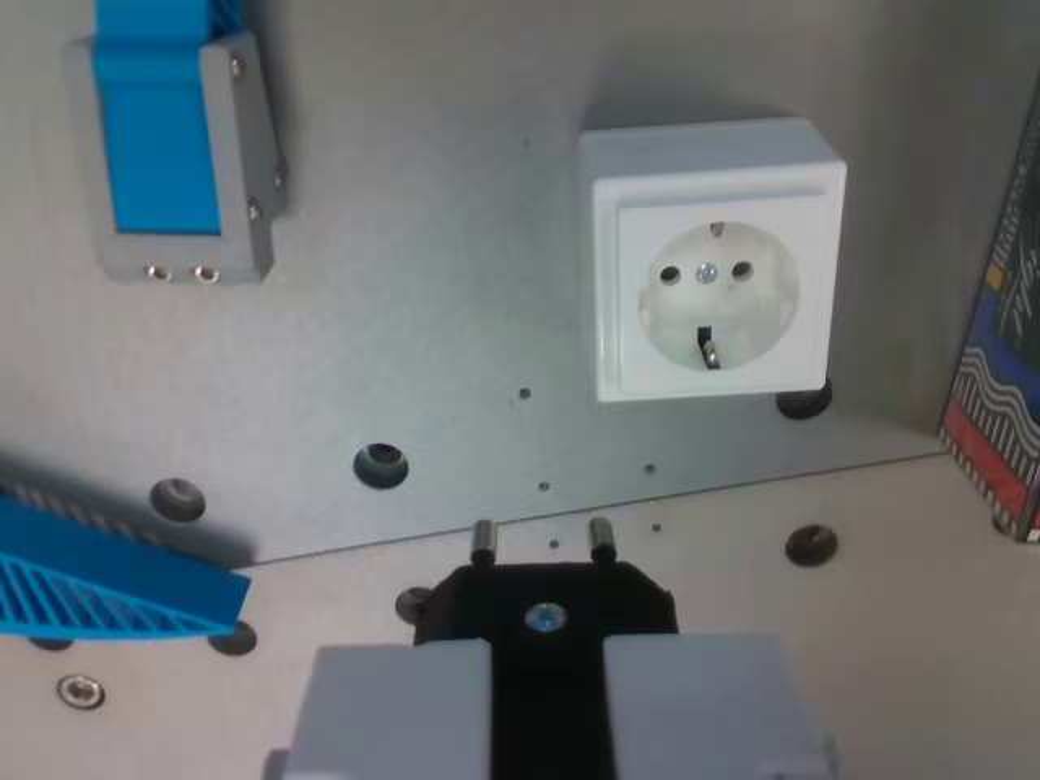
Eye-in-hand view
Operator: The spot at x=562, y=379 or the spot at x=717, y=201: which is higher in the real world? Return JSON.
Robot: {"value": "spot at x=717, y=201"}
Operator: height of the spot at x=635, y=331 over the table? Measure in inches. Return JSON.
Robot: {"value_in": 2.0}
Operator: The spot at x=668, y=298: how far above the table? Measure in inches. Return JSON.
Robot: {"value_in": 1.3}
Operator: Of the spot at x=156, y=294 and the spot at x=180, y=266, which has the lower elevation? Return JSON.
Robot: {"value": "spot at x=156, y=294"}
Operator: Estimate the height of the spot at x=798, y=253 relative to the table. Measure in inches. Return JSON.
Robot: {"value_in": 2.0}
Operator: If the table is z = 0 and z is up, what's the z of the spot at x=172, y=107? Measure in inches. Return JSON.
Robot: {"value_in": 1.5}
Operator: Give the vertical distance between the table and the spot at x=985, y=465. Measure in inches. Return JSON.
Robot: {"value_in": 1.4}
